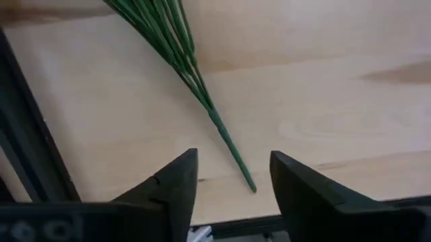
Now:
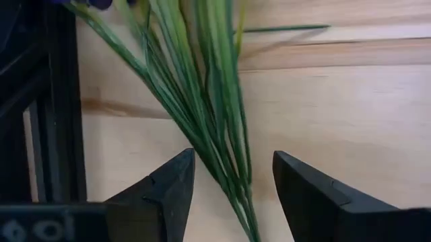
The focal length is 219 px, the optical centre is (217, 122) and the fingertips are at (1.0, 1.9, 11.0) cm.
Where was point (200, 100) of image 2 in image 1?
out of view
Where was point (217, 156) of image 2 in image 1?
[163, 40]
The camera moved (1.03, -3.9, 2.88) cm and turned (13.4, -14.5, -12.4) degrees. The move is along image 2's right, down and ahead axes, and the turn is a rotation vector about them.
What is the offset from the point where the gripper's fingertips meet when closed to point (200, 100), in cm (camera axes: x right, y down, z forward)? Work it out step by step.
Same point in image 1: out of view, so can't triangulate
Depth: about 11.8 cm
Right of the camera = (x - centre x) * depth / focal length = (200 - 217) * 11.8 / 219 = -0.9 cm
Down from the camera = (y - centre y) * depth / focal length = (100 - 122) * 11.8 / 219 = -1.2 cm
From the fingertips = (right, down, depth) - fingertips = (-0.9, -1.2, 11.8) - (1.0, 1.9, 11.0) = (-1.9, -3.1, 0.8) cm
Would the fingertips close on that exact spot? no
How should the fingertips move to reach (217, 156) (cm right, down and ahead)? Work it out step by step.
Same point in image 1: (163, 40)
Lens distortion: small
With the camera's turn undone = (163, 40) rotated by (-13.4, 14.5, 12.4) degrees = (233, 93)
Parallax in y = 93 - 156 = -63 px
Pixels from centre = 93 - 122 = -29 px
Depth = (focal length * move down - pixels from centre * move ahead) / parallax = (219 * (-3.9) - (-29) * 2.88) / (-63) = (-854.1 - (-83.52)) / (-63) = -770.58 / (-63) = 12.2 cm
Right of the camera = (x - centre x) * depth / focal length = (217 - 217) * 12.2 / 219 = 0.0 cm
Down from the camera = (y - centre y) * depth / focal length = (156 - 122) * 12.2 / 219 = 1.9 cm
From the fingertips = (right, down, depth) - fingertips = (0.0, 1.9, 12.2) - (1.0, 1.9, 11.0) = (-1.0, 0.0, 1.2) cm
Would the fingertips close on that exact spot? maybe
